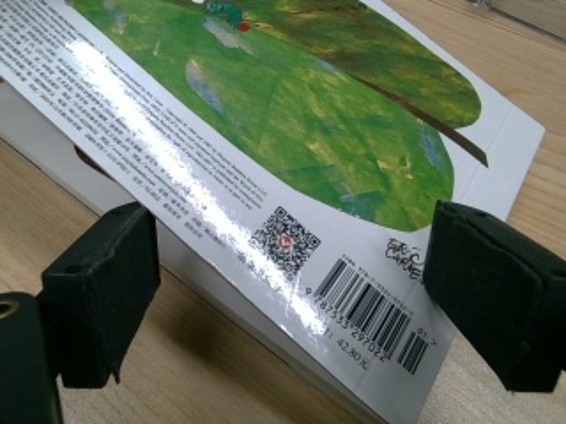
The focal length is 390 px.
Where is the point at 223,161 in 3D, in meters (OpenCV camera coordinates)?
(-0.016, -0.013, 0.102)

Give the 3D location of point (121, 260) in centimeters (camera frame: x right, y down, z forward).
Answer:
(-2.9, 0.9, 6.8)

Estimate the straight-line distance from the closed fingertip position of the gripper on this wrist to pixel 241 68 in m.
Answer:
0.053

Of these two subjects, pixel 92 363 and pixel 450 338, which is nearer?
pixel 92 363

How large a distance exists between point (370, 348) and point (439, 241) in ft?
0.099

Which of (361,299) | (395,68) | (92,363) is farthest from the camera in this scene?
(395,68)

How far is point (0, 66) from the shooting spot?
0.095 metres

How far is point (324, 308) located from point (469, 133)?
0.085 m

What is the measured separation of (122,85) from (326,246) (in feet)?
0.230

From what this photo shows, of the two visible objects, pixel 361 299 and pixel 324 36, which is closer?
pixel 361 299

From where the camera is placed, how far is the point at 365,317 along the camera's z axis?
95mm

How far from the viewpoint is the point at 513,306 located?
0.068m

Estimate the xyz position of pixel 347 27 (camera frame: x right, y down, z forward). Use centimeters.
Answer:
(2.3, -6.8, 14.2)

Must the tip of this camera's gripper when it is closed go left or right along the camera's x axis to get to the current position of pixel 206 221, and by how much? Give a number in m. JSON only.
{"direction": "left", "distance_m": 0.021}

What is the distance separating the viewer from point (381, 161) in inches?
4.64

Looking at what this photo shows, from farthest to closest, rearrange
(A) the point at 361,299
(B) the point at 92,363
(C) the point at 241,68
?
1. (C) the point at 241,68
2. (A) the point at 361,299
3. (B) the point at 92,363

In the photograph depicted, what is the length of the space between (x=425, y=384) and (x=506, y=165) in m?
0.083

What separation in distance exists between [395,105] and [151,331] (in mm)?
105

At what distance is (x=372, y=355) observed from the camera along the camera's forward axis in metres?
0.092

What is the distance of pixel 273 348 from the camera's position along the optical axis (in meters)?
0.108

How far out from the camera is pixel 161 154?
97 mm

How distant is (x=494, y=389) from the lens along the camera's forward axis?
0.110m

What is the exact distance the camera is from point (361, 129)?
4.77 inches

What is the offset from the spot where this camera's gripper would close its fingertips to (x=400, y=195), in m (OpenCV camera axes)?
(0.032, -0.011, 0.002)

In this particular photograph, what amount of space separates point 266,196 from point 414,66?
8.3 cm

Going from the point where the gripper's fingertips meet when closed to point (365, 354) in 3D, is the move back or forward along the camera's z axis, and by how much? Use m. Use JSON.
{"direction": "back", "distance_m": 0.021}

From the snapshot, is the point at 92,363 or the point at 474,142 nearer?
the point at 92,363
